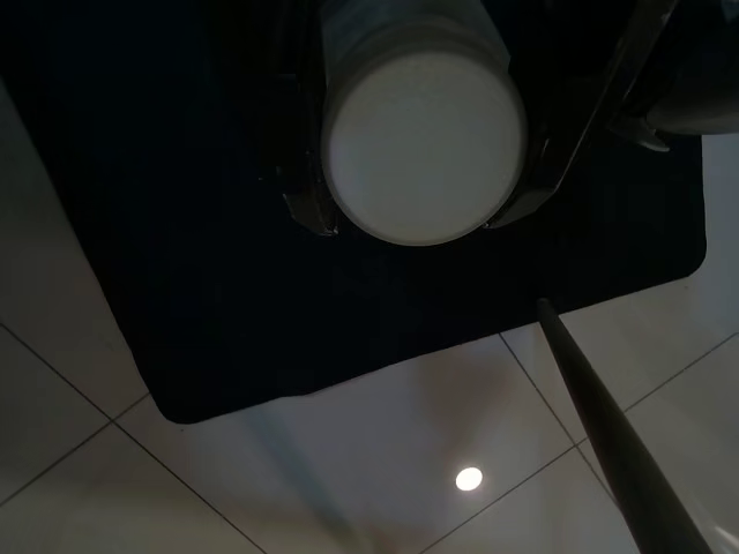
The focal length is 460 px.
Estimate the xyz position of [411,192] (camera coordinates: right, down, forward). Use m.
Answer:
(0.007, -0.014, 0.076)

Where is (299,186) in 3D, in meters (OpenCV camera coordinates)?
(-0.013, -0.017, 0.082)

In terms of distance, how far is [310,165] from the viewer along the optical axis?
0.258 ft

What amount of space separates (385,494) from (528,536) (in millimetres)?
324

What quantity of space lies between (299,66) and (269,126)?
0.033ft

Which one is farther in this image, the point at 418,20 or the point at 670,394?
the point at 670,394

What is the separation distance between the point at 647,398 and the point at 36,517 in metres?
1.170

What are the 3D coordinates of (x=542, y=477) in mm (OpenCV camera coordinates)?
(338, 393, 896)

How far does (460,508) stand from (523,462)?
0.510 feet

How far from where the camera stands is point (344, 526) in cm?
87.9

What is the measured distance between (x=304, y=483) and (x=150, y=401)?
1.027ft

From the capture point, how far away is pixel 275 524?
863mm

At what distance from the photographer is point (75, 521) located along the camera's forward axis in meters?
0.835

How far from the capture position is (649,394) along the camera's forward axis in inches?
34.54

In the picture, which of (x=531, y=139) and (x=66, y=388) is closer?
(x=531, y=139)

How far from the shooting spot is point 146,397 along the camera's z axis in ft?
2.520

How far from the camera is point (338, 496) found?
86.1 centimetres

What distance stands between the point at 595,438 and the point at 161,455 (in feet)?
2.319

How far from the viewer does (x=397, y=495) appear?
87.3 centimetres

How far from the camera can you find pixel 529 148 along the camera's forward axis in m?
0.080

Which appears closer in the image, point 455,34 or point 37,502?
point 455,34
